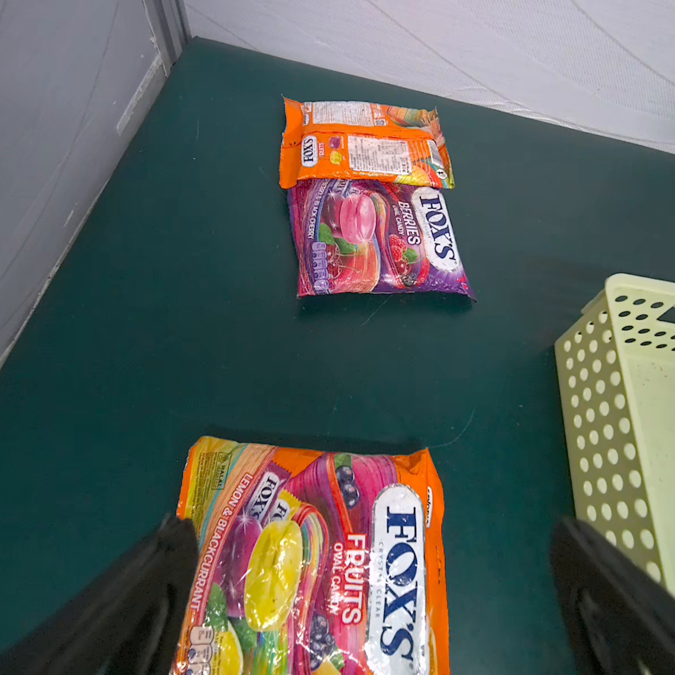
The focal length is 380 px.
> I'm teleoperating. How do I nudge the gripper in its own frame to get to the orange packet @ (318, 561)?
0.032 metres to the left, 0.126 metres down, 0.077 metres forward.
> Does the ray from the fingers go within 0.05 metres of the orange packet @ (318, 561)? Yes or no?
No.
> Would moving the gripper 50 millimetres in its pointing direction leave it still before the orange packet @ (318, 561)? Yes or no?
Yes.
